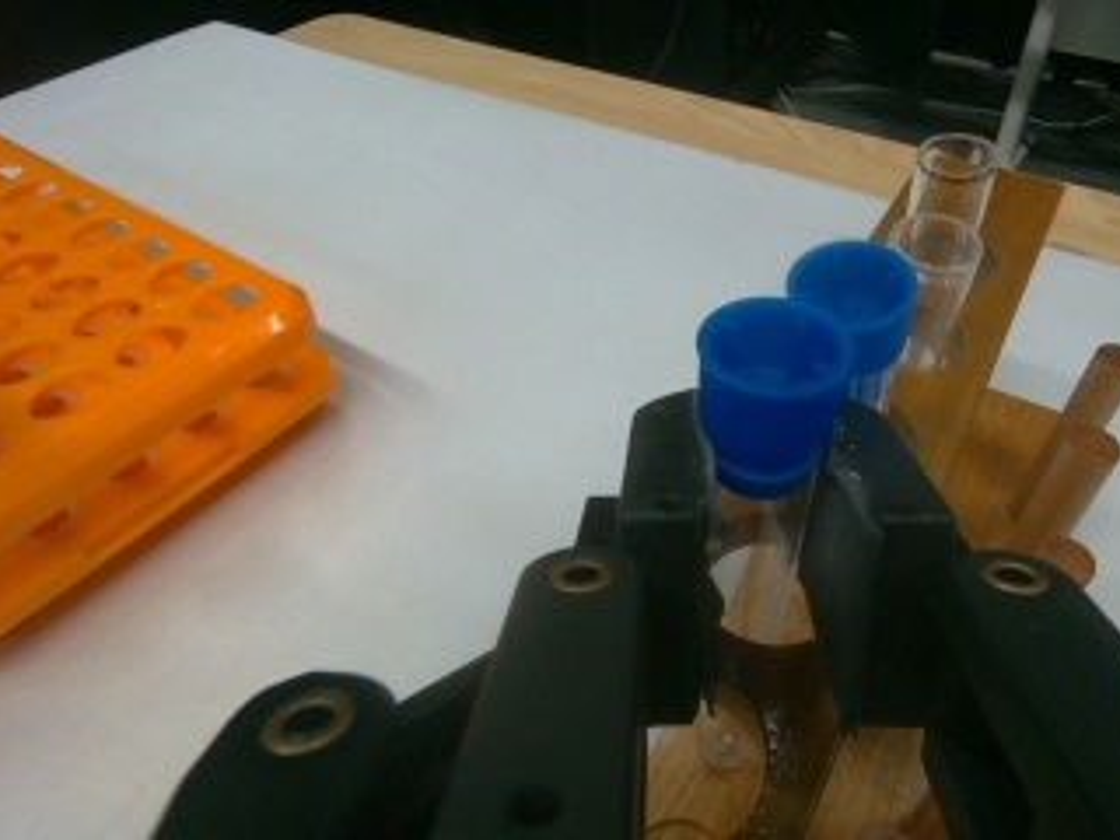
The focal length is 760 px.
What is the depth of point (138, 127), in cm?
40.2
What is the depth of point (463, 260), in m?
0.31
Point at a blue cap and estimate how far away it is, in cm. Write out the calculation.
Location: (852, 274)
Endpoints: (823, 245), (902, 347)
Apparent span = √((902 − 823)² + (347 − 245)²) = 129 px
Real span ≈ 1.4 cm
Depth = focal length × real span ÷ apparent span = 760 × 1.4 ÷ 129 = 8.2 cm
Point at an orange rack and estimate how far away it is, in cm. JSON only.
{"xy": [134, 362], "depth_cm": 20.7}
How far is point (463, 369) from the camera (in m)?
0.27
